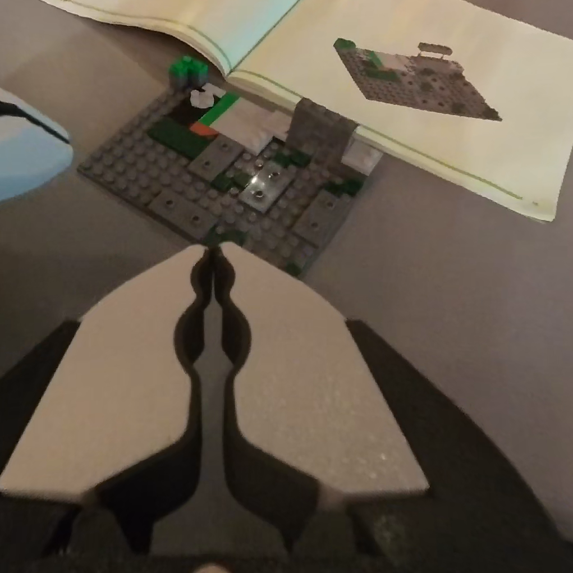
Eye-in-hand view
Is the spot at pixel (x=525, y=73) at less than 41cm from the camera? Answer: Yes
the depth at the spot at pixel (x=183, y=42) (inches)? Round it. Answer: Around 11in.
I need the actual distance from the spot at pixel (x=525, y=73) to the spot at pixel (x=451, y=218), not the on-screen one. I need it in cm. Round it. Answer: Just about 14cm.
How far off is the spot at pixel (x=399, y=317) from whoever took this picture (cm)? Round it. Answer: Its depth is about 22cm.
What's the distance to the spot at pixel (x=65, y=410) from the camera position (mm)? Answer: Looks like 71mm.
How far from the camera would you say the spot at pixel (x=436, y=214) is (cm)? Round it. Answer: Around 25cm.
